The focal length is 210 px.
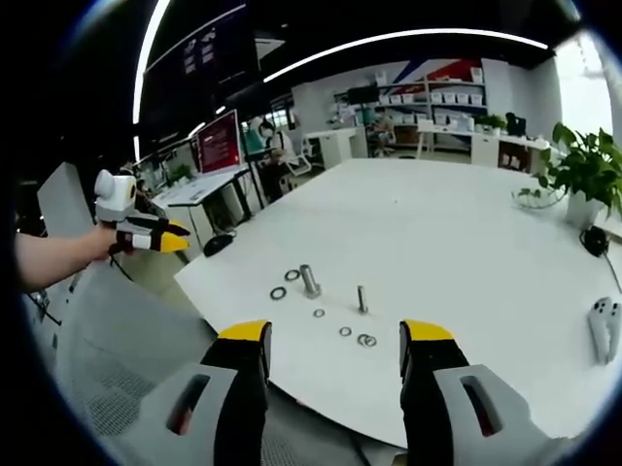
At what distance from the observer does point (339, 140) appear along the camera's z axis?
3381mm

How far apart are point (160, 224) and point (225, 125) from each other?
1.945ft

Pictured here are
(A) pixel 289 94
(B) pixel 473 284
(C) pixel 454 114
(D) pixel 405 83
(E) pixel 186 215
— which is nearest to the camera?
(B) pixel 473 284

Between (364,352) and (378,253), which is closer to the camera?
(364,352)

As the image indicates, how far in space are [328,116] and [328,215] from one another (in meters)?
5.642

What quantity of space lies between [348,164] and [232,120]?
70.5 centimetres

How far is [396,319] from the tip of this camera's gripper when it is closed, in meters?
0.204

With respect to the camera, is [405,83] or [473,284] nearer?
[473,284]

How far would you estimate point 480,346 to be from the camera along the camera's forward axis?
0.201 meters

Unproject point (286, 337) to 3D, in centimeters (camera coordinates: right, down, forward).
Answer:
(-6.6, 16.9, 29.9)

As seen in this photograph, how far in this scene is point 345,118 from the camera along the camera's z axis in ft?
15.124

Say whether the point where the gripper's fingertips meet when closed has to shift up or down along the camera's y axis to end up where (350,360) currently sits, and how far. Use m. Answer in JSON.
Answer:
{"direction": "down", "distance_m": 0.123}

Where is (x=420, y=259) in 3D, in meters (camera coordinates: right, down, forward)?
(0.191, 0.055, 0.391)

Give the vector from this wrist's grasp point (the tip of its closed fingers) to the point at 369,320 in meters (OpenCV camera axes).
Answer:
(0.056, 0.083, 0.172)

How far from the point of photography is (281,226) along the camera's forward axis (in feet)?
2.085

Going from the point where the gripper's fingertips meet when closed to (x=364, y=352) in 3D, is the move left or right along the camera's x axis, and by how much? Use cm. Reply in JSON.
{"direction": "right", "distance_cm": 4.2}

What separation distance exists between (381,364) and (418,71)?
19.402ft

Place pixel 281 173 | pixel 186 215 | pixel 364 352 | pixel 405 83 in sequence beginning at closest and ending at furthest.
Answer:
1. pixel 364 352
2. pixel 186 215
3. pixel 281 173
4. pixel 405 83

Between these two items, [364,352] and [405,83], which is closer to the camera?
[364,352]

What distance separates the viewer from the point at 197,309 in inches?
14.80

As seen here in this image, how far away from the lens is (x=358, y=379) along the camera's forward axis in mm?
219

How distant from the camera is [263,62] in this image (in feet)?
11.044

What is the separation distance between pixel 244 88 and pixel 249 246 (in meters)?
4.932

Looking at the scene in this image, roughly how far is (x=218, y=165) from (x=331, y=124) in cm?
523.0

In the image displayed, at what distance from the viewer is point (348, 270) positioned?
41.0 cm

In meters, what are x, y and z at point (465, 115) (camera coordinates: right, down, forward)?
(3.220, -2.765, 3.415)

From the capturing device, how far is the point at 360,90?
3.281 metres
